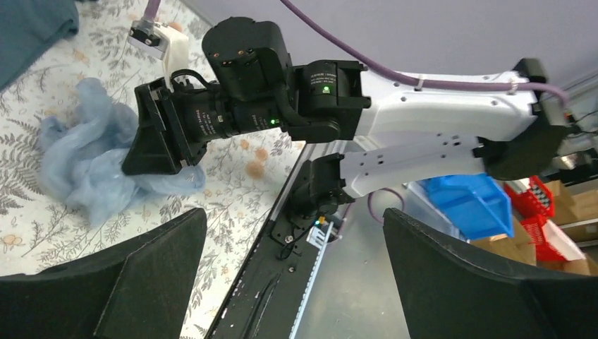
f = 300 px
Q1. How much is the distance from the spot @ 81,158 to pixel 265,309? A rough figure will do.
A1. approx. 340 millimetres

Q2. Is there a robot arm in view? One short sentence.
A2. Yes, a white and black robot arm is in view.

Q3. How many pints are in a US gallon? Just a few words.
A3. Eight pints

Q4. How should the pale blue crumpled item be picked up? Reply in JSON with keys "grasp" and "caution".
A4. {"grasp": "pinch a raised fold and lift slowly", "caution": "avoid pinching the tablecloth underneath"}

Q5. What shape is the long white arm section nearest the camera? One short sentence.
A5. It is a long, rounded tube shape.

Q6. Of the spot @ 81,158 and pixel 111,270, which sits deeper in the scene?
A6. the spot @ 81,158

